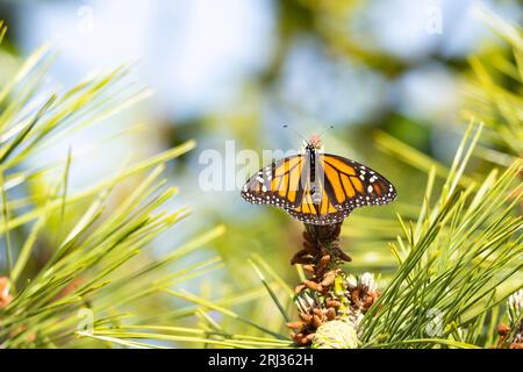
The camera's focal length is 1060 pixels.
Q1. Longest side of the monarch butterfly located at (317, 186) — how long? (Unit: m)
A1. 0.099 m

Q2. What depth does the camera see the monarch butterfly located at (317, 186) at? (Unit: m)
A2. 0.708 m

